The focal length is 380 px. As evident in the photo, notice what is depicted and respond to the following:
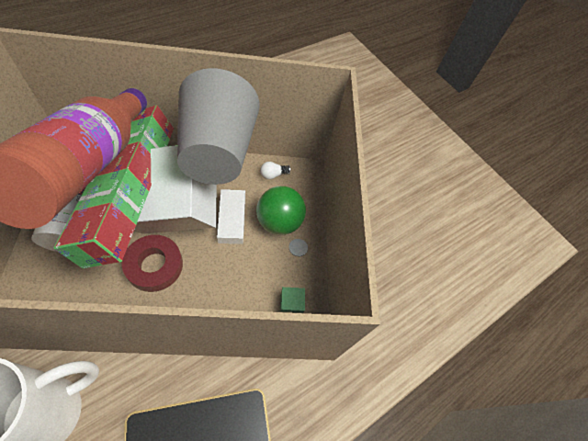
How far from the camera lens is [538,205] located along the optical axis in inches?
61.14

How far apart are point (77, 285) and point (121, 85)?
0.811 ft

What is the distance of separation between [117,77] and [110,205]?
0.186 metres

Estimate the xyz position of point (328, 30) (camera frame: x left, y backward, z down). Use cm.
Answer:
(-18.0, -196.3, -98.9)

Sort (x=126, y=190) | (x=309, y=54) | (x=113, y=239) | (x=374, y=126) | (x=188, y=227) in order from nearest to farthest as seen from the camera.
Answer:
(x=113, y=239) → (x=126, y=190) → (x=188, y=227) → (x=374, y=126) → (x=309, y=54)

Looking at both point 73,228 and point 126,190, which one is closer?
point 73,228

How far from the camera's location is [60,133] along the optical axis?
0.290 metres

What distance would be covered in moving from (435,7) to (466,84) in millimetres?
702

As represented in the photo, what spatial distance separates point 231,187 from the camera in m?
0.538

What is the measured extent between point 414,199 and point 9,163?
0.490 m

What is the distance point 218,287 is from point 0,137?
0.297 metres

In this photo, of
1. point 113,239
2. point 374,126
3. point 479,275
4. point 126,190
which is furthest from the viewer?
point 374,126

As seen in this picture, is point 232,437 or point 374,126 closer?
point 232,437

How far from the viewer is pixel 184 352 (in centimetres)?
41.0

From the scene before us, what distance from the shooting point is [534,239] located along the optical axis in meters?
0.559

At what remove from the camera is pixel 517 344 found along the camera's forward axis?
1251 millimetres

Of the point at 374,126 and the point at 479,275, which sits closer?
the point at 479,275

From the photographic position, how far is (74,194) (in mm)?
294

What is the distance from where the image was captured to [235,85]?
38.5cm

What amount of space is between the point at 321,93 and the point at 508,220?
1.139 feet

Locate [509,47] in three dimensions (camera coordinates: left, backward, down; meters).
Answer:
(-1.191, -2.081, -0.957)

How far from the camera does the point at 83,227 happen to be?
352 mm

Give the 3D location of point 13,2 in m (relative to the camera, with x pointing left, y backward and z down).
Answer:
(1.331, -1.786, -1.035)
